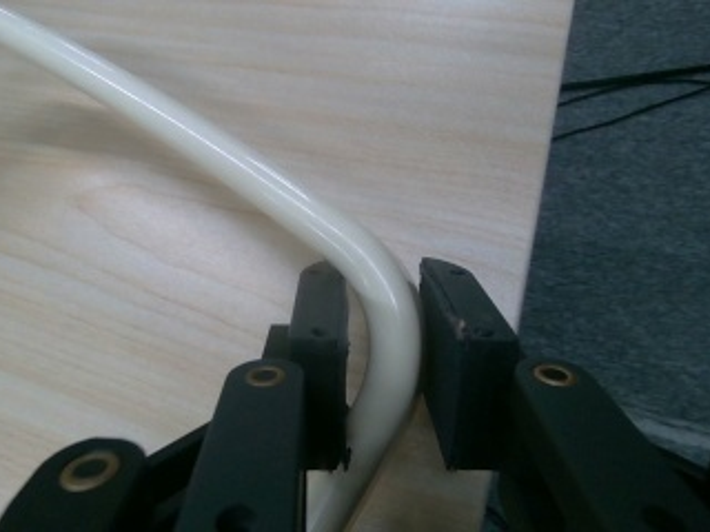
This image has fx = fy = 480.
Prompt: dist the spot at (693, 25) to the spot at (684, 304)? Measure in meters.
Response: 0.503

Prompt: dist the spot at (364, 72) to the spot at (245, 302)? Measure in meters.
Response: 0.076

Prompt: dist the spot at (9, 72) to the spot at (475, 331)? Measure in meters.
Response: 0.183

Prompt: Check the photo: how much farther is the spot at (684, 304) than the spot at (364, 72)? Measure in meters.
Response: 0.599

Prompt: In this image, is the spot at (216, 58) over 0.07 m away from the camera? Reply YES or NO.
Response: YES

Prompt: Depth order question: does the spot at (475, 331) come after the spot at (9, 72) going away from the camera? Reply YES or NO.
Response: NO

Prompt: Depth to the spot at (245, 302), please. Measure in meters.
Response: 0.126

